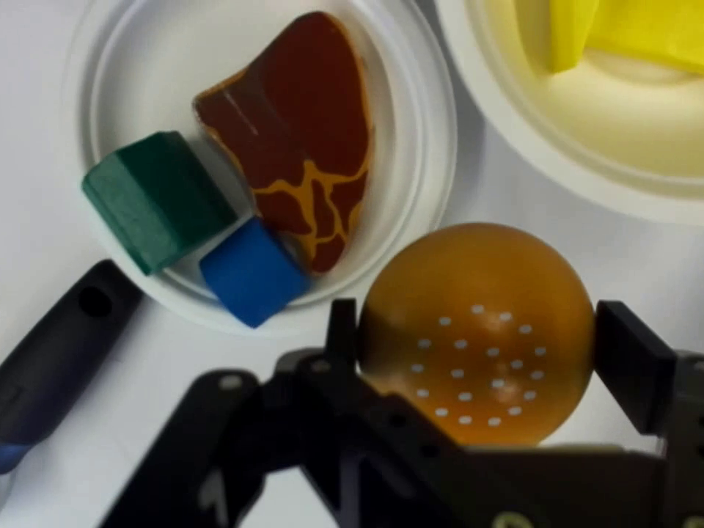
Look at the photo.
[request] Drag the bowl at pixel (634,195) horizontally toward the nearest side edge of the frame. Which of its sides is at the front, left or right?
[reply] right
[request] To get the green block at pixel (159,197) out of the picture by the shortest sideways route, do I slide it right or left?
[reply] left
